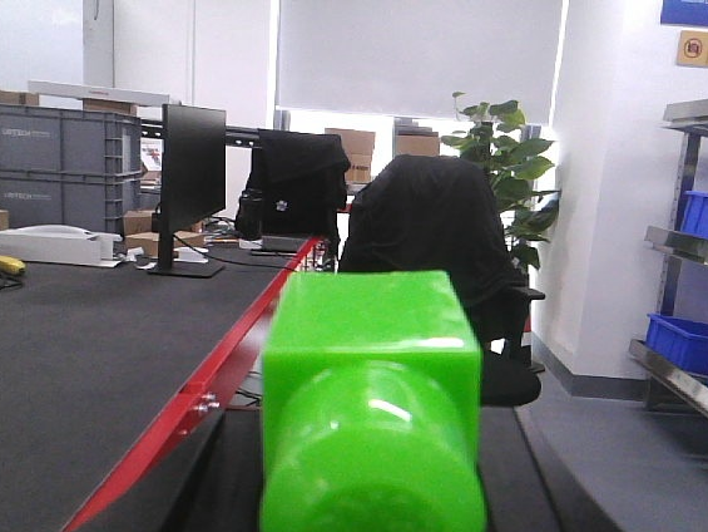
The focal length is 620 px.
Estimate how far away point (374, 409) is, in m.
0.078
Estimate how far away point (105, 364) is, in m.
1.036
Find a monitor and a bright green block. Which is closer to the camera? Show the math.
Monitor: pixel (192, 172), depth ~ 164.5 cm
Bright green block: pixel (374, 515), depth ~ 7.6 cm
Comparison: 7.6 < 164.5
Closer to the camera: bright green block
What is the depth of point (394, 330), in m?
0.091
